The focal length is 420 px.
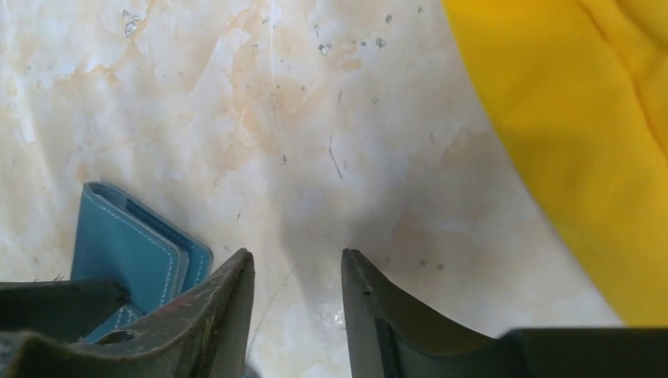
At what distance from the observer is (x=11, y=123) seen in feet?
0.800

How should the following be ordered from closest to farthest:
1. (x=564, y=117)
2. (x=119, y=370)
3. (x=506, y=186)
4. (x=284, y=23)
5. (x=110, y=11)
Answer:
(x=119, y=370) < (x=564, y=117) < (x=506, y=186) < (x=284, y=23) < (x=110, y=11)

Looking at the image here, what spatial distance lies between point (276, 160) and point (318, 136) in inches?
0.81

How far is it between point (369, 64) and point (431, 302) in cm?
8.3

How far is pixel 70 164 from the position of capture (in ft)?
0.731

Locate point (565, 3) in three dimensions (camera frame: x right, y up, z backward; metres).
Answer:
(0.048, 0.038, -0.089)

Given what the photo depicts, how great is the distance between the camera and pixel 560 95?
0.090 metres

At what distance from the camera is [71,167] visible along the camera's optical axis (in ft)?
0.730

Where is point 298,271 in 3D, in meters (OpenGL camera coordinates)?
(-0.014, -0.033, -0.165)

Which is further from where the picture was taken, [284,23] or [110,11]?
[110,11]

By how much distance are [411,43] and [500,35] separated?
43 mm

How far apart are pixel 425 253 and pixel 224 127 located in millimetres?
95

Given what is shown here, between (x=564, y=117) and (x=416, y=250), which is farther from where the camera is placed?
(x=416, y=250)

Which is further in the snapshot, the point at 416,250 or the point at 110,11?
the point at 110,11

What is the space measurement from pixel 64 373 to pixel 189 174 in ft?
0.512

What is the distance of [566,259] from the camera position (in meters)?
0.122

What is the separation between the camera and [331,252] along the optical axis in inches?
6.17

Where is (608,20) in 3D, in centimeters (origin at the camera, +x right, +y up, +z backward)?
(5.5, 3.4, -8.6)

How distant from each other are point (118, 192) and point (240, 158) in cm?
7.9

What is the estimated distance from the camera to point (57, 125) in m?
0.223

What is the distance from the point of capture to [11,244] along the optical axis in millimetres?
266

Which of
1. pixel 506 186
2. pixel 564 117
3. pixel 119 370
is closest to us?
pixel 119 370

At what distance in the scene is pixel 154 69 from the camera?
0.603 feet
